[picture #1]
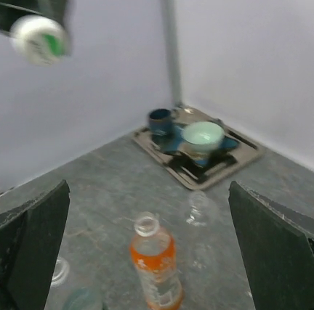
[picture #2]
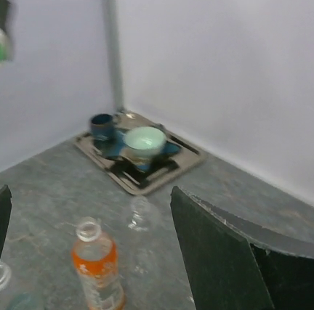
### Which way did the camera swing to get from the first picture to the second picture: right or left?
right

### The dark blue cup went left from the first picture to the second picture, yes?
yes

